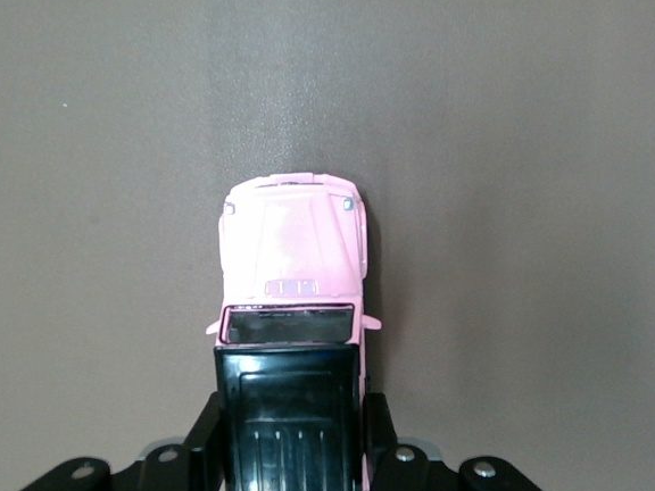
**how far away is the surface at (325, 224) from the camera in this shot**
Roughly 6.1 inches

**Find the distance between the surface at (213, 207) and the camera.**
Roughly 6.8 inches

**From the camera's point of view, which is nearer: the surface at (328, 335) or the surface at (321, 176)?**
The surface at (328, 335)

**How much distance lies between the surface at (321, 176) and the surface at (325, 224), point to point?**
Roughly 0.8 inches

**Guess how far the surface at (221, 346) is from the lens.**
Roughly 5.4 inches

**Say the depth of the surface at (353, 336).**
Roughly 5.5 inches

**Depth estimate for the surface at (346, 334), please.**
Roughly 5.5 inches

